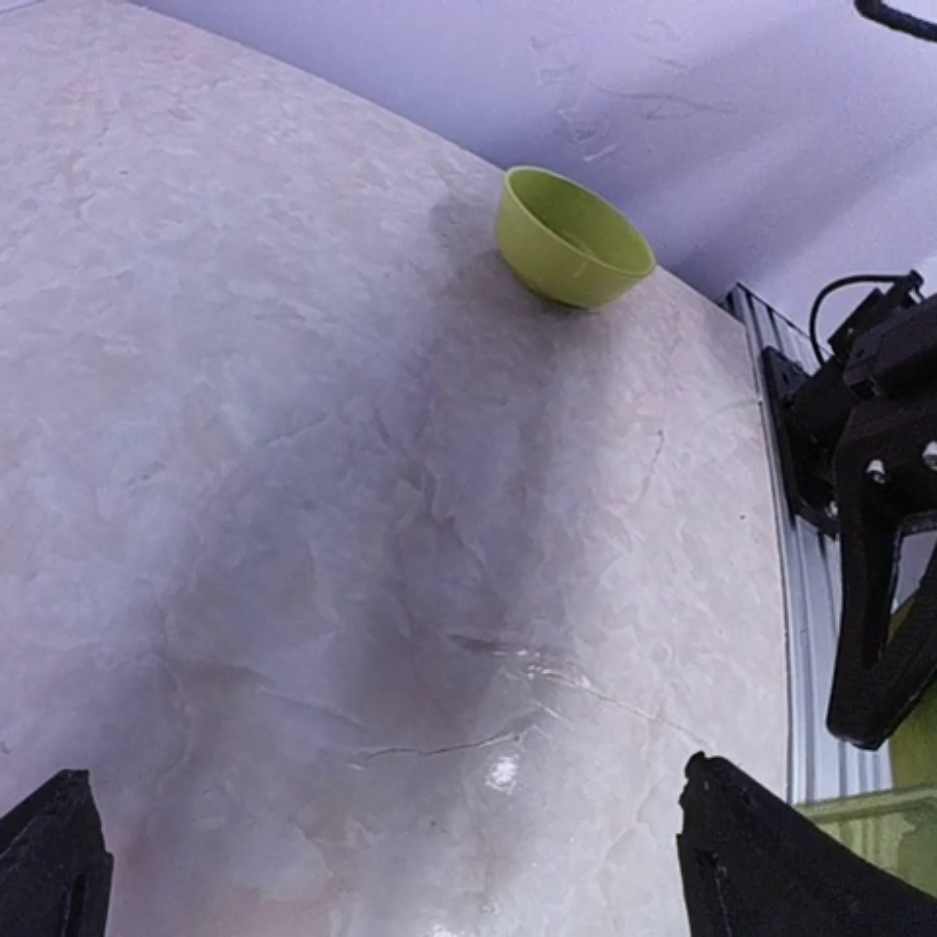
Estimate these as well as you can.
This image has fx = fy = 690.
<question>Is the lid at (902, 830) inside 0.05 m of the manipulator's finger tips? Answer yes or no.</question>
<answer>No.</answer>
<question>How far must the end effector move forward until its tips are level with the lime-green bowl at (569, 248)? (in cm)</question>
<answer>Approx. 32.9 cm.</answer>
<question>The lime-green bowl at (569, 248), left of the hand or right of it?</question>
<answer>Right.</answer>
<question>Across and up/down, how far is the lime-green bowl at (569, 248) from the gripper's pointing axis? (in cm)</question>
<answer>10.8 cm to the right and 3.7 cm up.</answer>
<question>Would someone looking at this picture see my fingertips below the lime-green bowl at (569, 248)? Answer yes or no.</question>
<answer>Yes.</answer>
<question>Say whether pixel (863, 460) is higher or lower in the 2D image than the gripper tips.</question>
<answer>Higher.</answer>
